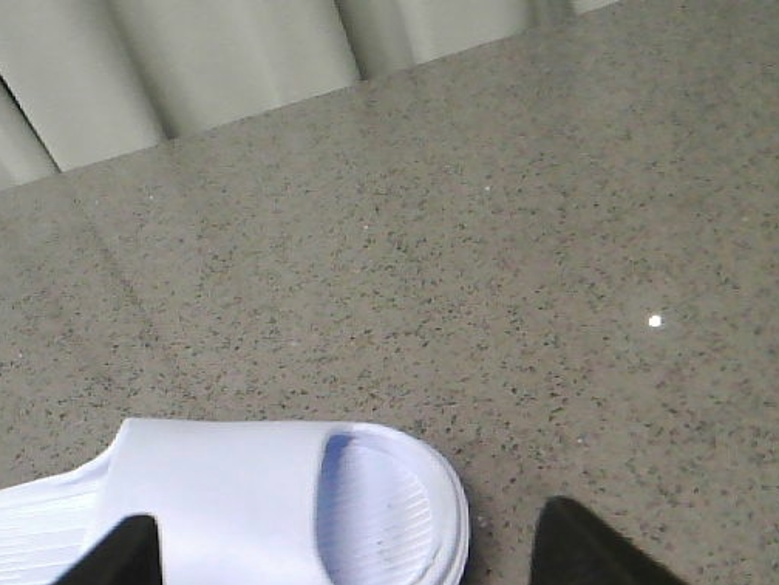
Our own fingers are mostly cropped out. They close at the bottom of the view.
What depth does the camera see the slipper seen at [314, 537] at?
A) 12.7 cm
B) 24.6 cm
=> B
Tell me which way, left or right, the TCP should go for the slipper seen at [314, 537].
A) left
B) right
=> A
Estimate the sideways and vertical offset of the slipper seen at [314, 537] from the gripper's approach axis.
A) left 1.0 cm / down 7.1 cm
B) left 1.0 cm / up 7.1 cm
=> A
